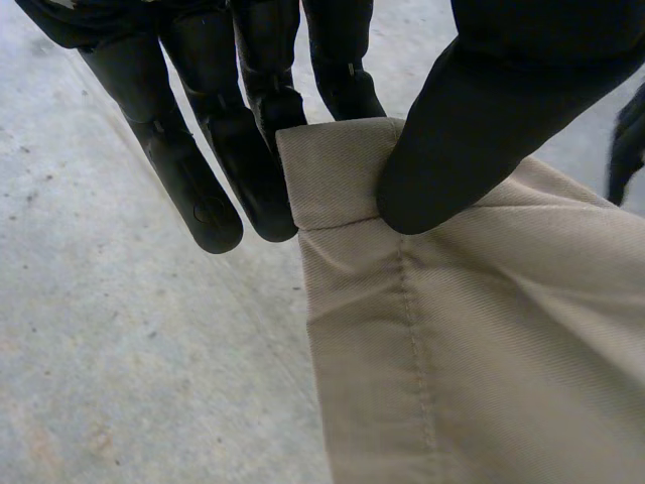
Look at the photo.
(1) Given 9 inches, is point x=17, y=278 nearer the camera than that? Write 1 for yes and 0 for no.
Solution: 0
(2) Tell me how far into the scene point x=110, y=416 sits, measured from the camera. I need it in inches.
Solution: 19.9 inches
(3) Point x=294, y=74 is it farther from camera than point x=234, y=257? Write 1 for yes and 0 for no.
Solution: 1
